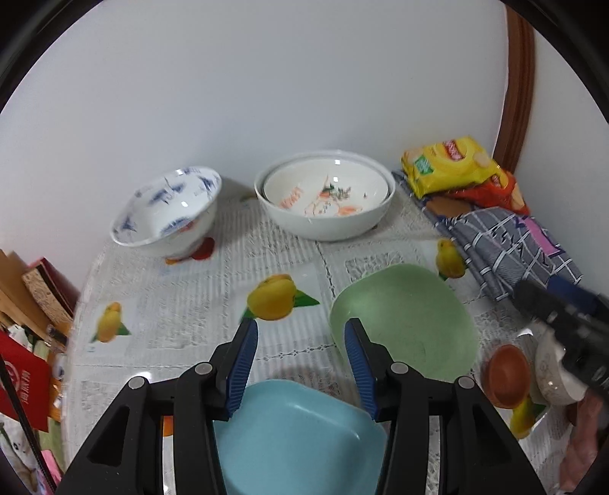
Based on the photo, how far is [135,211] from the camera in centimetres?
30.5

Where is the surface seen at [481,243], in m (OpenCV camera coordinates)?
(0.236, -0.028, 0.238)

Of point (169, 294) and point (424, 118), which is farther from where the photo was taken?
point (424, 118)

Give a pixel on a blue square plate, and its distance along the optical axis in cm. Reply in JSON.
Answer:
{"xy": [297, 430], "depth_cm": 16.2}

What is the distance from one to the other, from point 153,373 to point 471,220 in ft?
1.500

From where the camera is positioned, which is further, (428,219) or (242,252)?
(428,219)

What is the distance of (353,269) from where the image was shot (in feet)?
0.911

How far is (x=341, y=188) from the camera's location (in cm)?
37.7

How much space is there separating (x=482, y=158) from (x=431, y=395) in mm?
419

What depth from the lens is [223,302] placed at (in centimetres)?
26.1

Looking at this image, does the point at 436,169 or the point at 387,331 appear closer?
the point at 387,331

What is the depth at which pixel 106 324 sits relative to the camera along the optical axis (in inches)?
9.45

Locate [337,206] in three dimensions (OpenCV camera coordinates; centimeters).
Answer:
(5.6, -8.9, 35.1)

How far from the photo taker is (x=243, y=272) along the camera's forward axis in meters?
0.291

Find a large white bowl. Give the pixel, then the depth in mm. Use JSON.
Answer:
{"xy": [323, 201], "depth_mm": 360}

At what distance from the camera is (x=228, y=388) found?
6.9cm

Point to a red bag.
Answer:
(23, 380)

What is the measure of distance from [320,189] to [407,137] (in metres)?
0.220

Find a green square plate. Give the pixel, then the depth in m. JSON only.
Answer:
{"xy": [407, 323], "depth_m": 0.230}

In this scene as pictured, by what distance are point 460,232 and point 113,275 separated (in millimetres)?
541

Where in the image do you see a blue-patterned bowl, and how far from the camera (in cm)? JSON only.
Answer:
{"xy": [167, 213], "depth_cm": 34.8}

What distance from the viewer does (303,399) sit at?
0.168m
